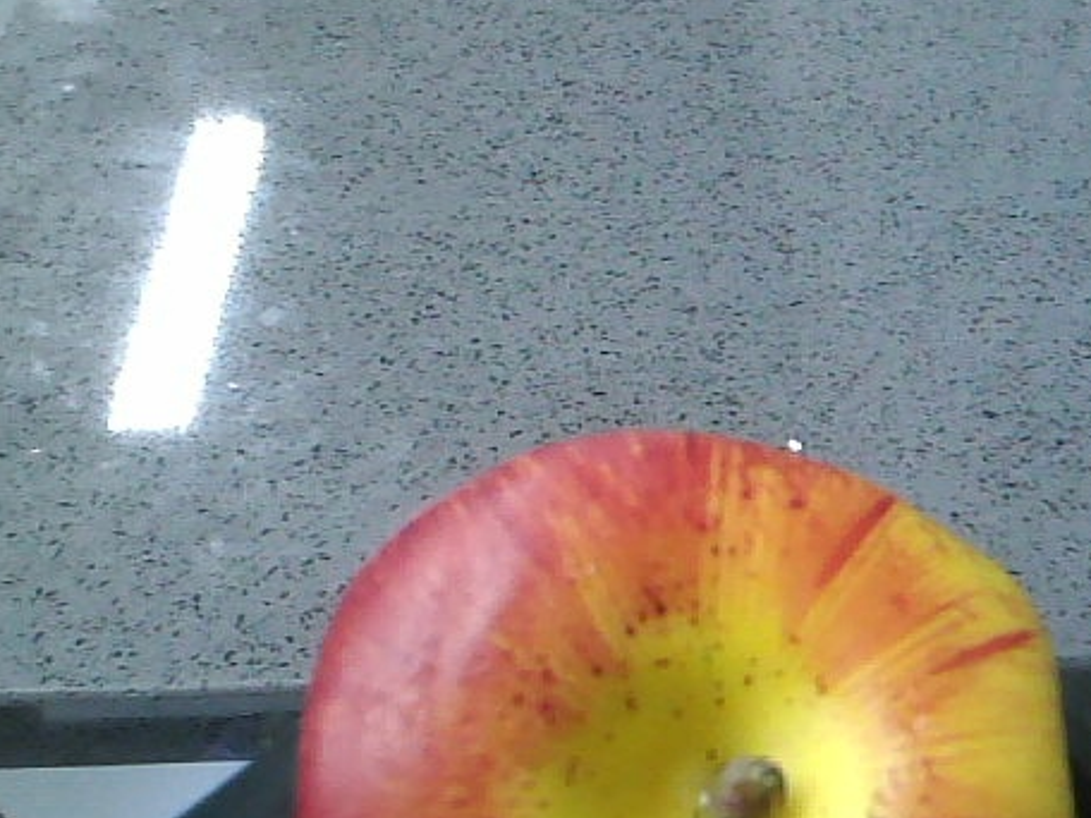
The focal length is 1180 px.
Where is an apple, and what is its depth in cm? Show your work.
Pixel: (687, 795)
Opposite edges: (300, 761), (1065, 761)
Apparent size = 1065 - 300 = 765 px
Actual size ≈ 5.8 cm
Depth = focal length · actual size / apparent size = 1180 · 5.8 / 765 = 8.9 cm
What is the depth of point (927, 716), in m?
0.091
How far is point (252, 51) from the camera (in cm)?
44.9
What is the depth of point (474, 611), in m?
0.091
